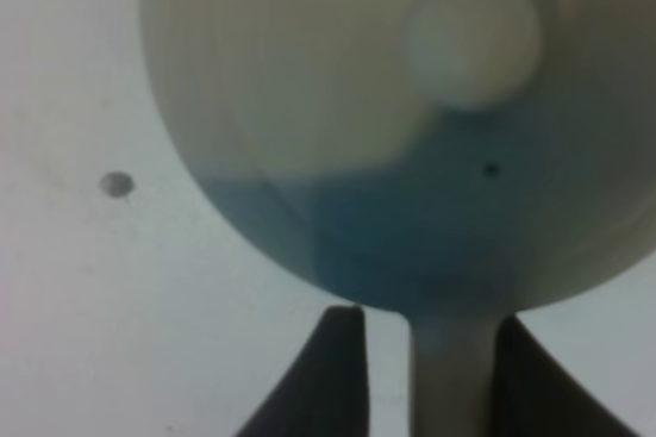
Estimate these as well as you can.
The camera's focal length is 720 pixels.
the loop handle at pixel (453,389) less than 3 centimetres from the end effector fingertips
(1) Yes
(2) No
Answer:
(1) Yes
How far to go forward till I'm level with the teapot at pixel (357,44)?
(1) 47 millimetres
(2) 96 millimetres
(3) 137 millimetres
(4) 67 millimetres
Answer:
(1) 47 millimetres
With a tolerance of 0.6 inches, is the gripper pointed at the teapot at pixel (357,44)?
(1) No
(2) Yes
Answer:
(1) No
